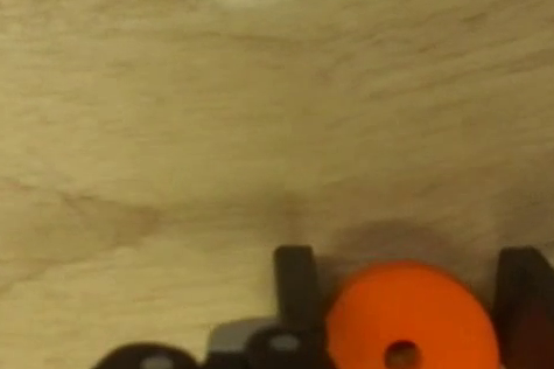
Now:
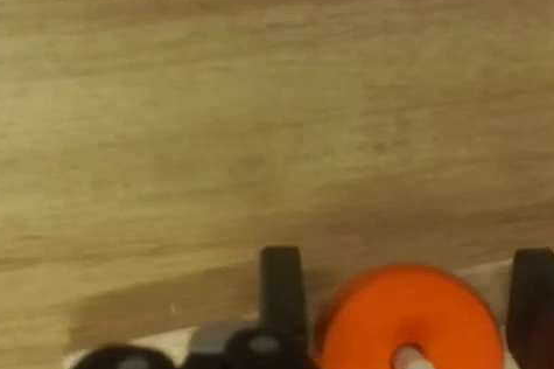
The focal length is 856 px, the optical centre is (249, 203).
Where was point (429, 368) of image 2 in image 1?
moved
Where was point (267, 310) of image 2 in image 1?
on the gripper
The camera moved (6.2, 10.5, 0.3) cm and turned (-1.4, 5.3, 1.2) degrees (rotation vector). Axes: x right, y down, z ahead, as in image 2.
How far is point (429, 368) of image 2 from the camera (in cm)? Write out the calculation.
Same point in image 1: it moved, so can't triangulate
Depth by eye ≈ 16.3 cm
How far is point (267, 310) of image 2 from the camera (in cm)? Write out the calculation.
Same point in image 1: it moves with the camera, so can't triangulate
Depth by eye ≈ 13.9 cm
